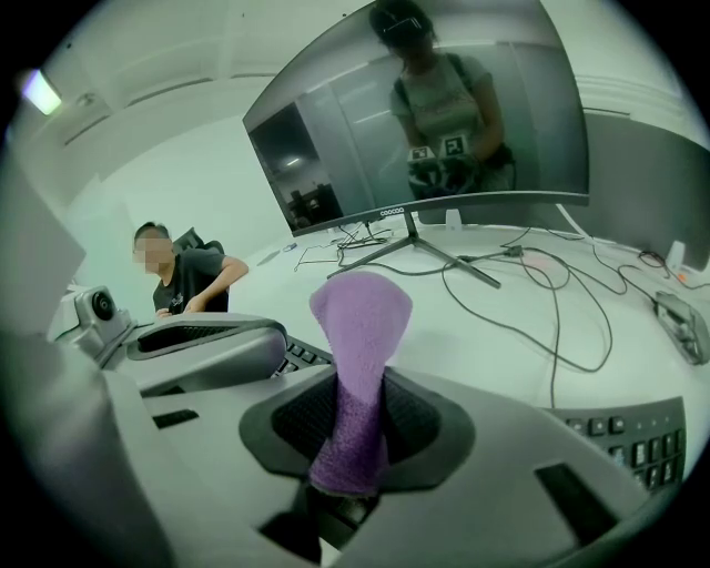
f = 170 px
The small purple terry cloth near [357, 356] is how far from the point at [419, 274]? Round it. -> Around 9 inches.
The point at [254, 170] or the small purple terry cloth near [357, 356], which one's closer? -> The small purple terry cloth near [357, 356] is in front.
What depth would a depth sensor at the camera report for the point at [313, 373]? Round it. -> I'd estimate 3 inches.
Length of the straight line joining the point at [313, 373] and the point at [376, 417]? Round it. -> It comes to 2 inches.
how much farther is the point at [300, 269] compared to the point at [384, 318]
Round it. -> by 16 inches
